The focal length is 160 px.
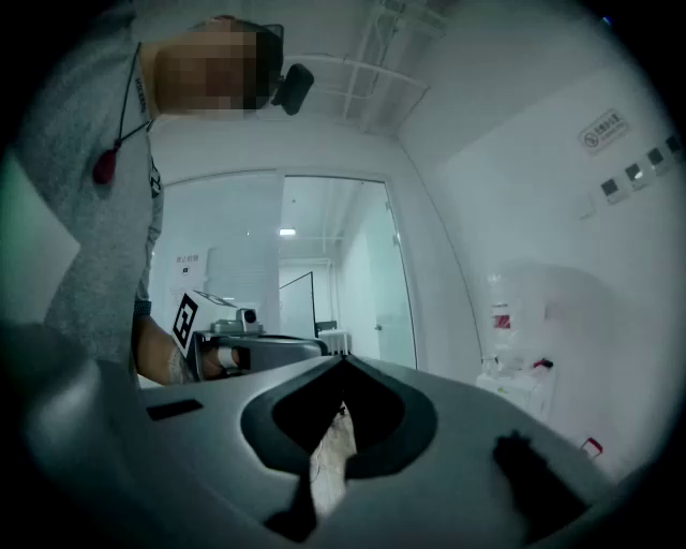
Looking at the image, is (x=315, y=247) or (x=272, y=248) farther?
(x=315, y=247)

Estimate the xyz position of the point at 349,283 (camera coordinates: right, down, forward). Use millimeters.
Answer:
(121, 226, 3605)

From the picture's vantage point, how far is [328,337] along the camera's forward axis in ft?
12.707

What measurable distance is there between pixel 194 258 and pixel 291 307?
4.497ft

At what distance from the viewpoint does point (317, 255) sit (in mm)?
4893

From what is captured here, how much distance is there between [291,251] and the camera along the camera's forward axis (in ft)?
15.321

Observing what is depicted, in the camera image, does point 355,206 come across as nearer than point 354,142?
No

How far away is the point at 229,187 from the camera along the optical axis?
104.7 centimetres

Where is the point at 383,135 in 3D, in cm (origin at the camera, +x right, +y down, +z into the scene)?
(46.2, -165.2, 156.5)

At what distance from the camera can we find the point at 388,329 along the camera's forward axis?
146.9 centimetres

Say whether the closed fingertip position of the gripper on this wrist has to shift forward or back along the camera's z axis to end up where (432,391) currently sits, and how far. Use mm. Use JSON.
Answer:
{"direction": "back", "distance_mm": 52}

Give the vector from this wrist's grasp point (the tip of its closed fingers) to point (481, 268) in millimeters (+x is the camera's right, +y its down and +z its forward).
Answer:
(823, -83, 687)

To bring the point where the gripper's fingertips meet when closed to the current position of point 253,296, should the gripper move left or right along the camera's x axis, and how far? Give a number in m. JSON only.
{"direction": "left", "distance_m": 0.551}

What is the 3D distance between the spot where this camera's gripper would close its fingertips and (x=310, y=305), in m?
1.652

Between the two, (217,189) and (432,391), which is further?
(217,189)

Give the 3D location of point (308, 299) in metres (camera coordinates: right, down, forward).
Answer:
(-0.404, 0.290, 1.756)

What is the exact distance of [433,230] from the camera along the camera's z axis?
1.201 m

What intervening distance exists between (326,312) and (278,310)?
12.174 feet

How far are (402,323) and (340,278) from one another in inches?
137.72

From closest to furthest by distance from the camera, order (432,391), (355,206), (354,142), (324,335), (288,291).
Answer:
(432,391) → (354,142) → (288,291) → (355,206) → (324,335)

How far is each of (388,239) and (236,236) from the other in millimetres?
1196

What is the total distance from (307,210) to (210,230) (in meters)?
2.742

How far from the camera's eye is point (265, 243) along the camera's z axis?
1.004 metres

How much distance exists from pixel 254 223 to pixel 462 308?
154.0 cm

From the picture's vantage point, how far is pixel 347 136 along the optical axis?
145.6 cm

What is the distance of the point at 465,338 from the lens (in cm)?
88.8

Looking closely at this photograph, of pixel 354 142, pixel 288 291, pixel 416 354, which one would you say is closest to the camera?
pixel 416 354
